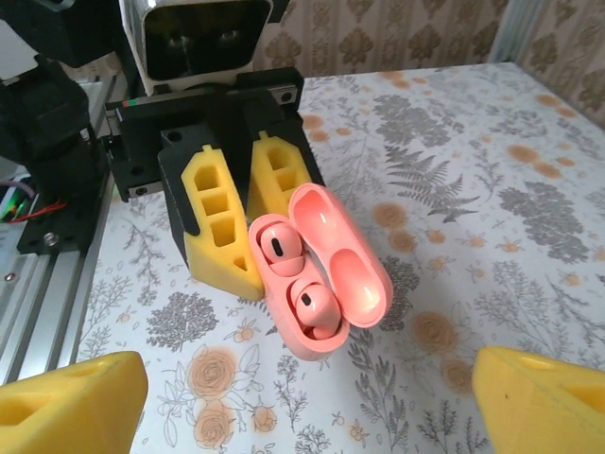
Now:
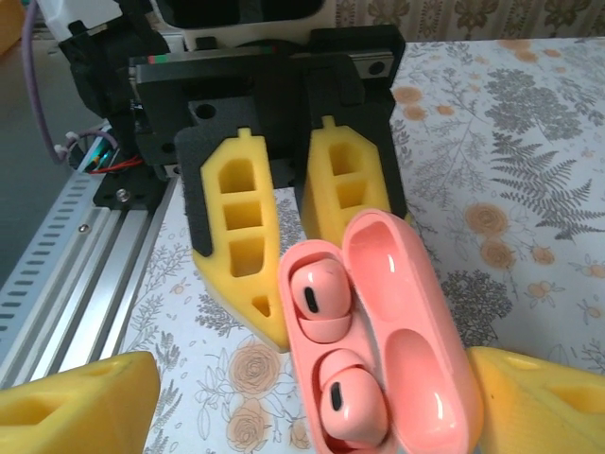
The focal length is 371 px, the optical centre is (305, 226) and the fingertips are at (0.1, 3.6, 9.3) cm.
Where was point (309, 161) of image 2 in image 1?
[252, 164]
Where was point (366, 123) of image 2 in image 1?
[288, 133]
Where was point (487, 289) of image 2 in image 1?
[398, 270]
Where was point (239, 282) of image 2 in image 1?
[222, 250]
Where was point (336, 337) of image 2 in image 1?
[297, 271]
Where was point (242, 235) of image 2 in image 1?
[218, 218]
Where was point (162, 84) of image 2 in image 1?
[138, 120]
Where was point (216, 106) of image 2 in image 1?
[182, 132]
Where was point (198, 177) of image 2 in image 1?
[180, 181]
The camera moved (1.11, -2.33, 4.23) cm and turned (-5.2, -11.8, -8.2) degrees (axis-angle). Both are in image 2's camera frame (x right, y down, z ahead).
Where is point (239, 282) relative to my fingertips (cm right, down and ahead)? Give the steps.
Same point in image 1: (222, 250)
Lens distortion: small
Corrected for the turn = (222, 250) rotated by (5.2, 11.8, 8.2) degrees = (299, 210)
Shift in y = 210 - 282 = -72 px
Pixels from centre = 210 - 226 = -16 px
Depth = (focal length × move down - pixels from centre × move ahead) / shift = (371 × (-2.33) - (-16) × 4.23) / (-72) = (-864.43 - (-67.68)) / (-72) = -796.75 / (-72) = 11.1 cm
Right of the camera = (x - centre x) × depth / focal length = (239 - 305) × 11.1 / 371 = -2.0 cm
Down from the camera = (y - centre y) × depth / focal length = (282 - 226) × 11.1 / 371 = 1.7 cm
Offset = (right, down, depth) - fingertips = (-2.0, 1.7, 11.1) - (0.1, 3.6, 9.3) = (-2.1, -1.9, 1.8) cm
Between the fingers? no
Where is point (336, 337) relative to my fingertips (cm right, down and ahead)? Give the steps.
Same point in image 1: (297, 271)
Lens distortion: small
Corrected for the turn = (297, 271) rotated by (5.2, 11.8, 8.2) degrees = (370, 241)
Shift in y = 241 - 337 = -96 px
Pixels from centre = 241 - 226 = 15 px
Depth = (focal length × move down - pixels from centre × move ahead) / shift = (371 × (-2.33) - 15 × 4.23) / (-96) = (-864.43 - 63.45) / (-96) = -927.88 / (-96) = 9.7 cm
Right of the camera = (x - centre x) × depth / focal length = (336 - 305) × 9.7 / 371 = 0.8 cm
Down from the camera = (y - centre y) × depth / focal length = (337 - 226) × 9.7 / 371 = 2.9 cm
Offset = (right, down, depth) - fingertips = (0.8, 2.9, 9.7) - (0.1, 3.6, 9.3) = (0.7, -0.7, 0.4) cm
Between the fingers? maybe
